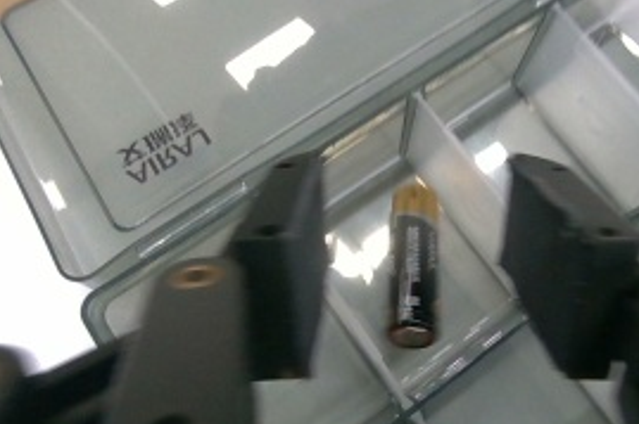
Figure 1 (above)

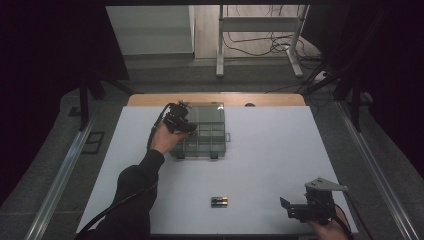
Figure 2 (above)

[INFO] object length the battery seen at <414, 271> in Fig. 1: 49 mm
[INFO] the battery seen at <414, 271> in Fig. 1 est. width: 13 mm
